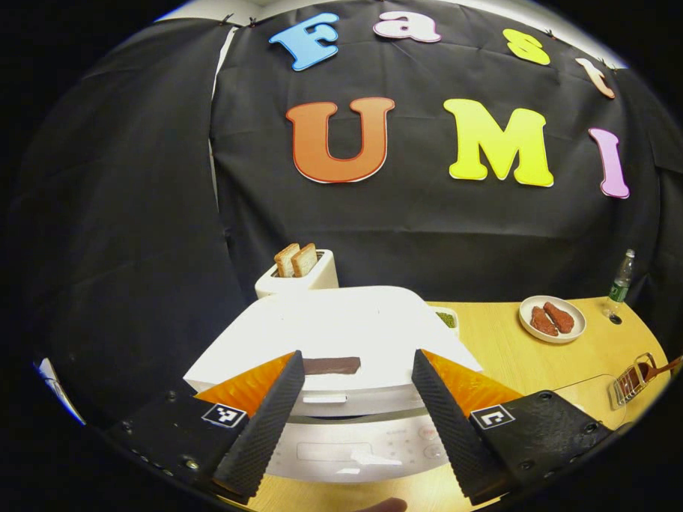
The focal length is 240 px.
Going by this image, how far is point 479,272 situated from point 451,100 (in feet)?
1.99

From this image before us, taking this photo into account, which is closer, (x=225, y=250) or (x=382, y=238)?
(x=382, y=238)

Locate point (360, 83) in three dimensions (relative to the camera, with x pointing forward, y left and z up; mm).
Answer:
(540, -37, 590)

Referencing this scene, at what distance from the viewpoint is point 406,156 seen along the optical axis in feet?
1.94

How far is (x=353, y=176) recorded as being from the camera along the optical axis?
64.2cm

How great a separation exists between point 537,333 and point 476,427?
0.52 metres

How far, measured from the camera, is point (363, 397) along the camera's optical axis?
0.14m

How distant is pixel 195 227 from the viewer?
664mm

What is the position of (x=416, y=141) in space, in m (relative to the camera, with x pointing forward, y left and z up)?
(0.571, -0.200, 0.365)

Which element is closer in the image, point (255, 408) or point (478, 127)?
point (255, 408)

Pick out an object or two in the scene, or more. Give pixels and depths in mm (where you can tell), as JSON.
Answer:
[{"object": "rice cooker", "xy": [338, 344]}, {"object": "toaster", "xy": [297, 273], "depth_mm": 501}]

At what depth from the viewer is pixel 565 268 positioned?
559mm

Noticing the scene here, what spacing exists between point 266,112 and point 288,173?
0.27 meters

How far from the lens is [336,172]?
648 millimetres

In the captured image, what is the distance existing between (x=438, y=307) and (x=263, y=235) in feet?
1.96

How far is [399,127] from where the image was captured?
1.862 ft

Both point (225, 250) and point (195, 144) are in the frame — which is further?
point (225, 250)

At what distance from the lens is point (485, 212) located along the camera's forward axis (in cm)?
58.9
